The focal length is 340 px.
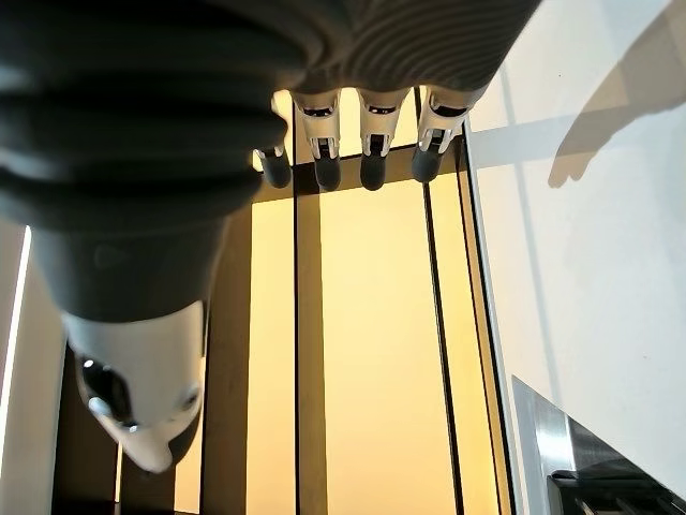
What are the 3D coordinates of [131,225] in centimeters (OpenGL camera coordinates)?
(-3.2, 0.8, -5.6)

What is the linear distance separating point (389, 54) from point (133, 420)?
10.0cm

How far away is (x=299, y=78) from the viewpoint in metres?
0.064

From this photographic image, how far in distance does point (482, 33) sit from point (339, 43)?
0.032 m

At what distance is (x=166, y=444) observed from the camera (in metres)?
0.084

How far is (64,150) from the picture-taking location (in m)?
0.048

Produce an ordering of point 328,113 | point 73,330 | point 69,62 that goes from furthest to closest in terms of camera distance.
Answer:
1. point 328,113
2. point 73,330
3. point 69,62

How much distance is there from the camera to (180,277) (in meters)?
0.065

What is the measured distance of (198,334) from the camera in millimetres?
76

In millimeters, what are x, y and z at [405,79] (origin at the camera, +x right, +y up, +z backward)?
(20, 49, -86)

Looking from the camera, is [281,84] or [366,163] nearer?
[281,84]

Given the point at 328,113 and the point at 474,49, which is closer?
the point at 474,49

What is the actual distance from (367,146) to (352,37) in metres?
0.095

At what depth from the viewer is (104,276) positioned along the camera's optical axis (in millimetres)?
59

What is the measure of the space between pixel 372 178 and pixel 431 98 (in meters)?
0.063

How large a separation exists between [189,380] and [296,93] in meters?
0.095

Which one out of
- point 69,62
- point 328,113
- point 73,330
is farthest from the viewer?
point 328,113

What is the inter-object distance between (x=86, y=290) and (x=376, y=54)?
2.99 inches

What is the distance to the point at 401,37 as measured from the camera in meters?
0.071

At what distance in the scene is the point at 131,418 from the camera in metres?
0.076

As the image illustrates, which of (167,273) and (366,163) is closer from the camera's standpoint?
(167,273)

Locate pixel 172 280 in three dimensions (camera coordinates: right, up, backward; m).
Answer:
(-0.029, -0.001, -0.065)

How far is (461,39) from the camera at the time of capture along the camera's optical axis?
0.240ft
